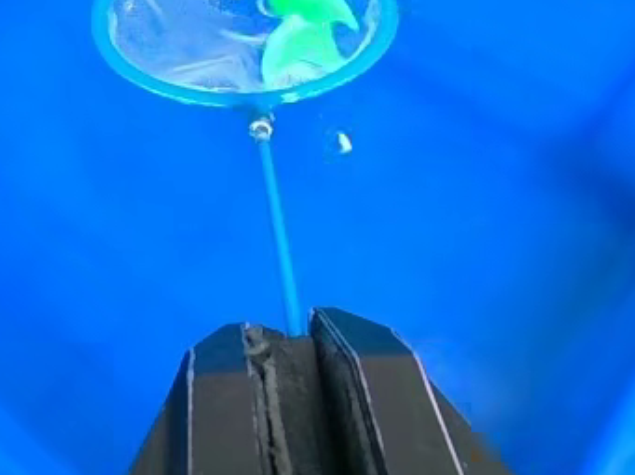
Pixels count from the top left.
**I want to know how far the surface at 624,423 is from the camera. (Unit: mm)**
Somewhere near 132 mm.

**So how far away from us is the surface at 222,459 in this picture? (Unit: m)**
About 0.060 m from the camera.

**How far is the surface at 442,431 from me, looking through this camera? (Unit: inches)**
Looks like 2.6 in.

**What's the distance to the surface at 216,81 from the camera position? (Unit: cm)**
The depth is 19.0 cm.

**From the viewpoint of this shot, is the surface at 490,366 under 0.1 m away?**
no

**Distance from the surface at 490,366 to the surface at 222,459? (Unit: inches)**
Close to 6.0 in.

